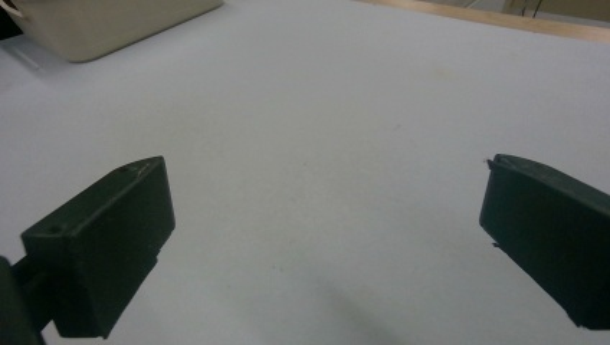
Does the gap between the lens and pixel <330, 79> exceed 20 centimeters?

yes

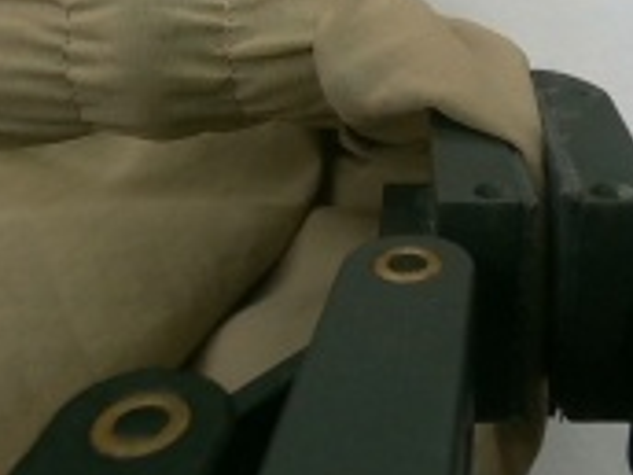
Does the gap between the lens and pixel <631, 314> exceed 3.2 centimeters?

yes

